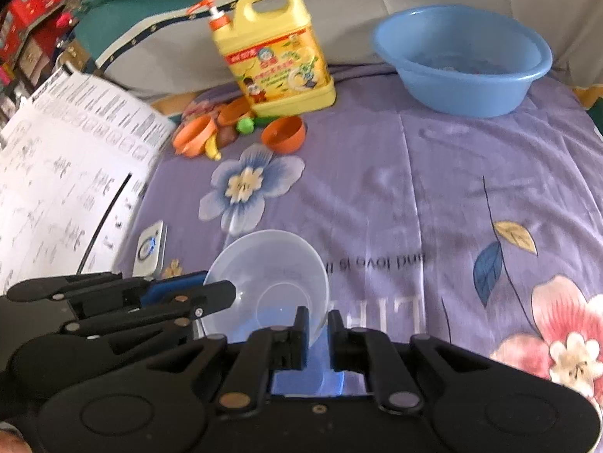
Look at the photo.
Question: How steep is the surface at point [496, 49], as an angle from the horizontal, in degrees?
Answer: 84°

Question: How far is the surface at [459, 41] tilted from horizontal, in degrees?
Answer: 82°

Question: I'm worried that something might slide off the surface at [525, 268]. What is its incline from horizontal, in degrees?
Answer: 0°

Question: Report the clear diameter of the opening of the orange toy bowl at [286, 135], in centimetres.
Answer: 5.8 cm

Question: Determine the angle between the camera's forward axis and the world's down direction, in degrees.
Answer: 41°

